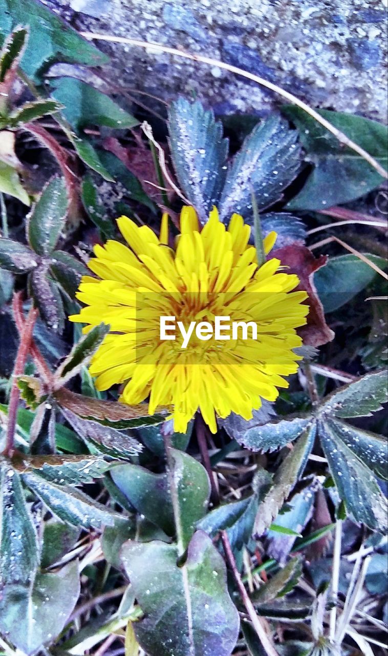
### Which one's nearer, the dandelion flower seen at [191, 297] or pixel [322, 545]?
The dandelion flower seen at [191, 297].

### So how far is the dandelion flower seen at [191, 297] from the clover-like leaf seen at [197, 152]? Roughly is fine.
About 0.03m.

### What's the as-the-crow-flies distance from pixel [259, 13] to pixel [322, 545]? Roughly is fine.
About 0.10m.

### Guess how far the clover-like leaf seen at [197, 152] is from the lens. Roughly is fine.
About 0.13m.

### So how far away from us is pixel [57, 278] in this picture? Roughly is fine.
About 0.12m.

### What's the distance between pixel [185, 541] and pixel [57, 278]? Roughly is fine.
About 0.05m.

### Can you tell if pixel [259, 13] is more than 0.2m away from the camera?
No.

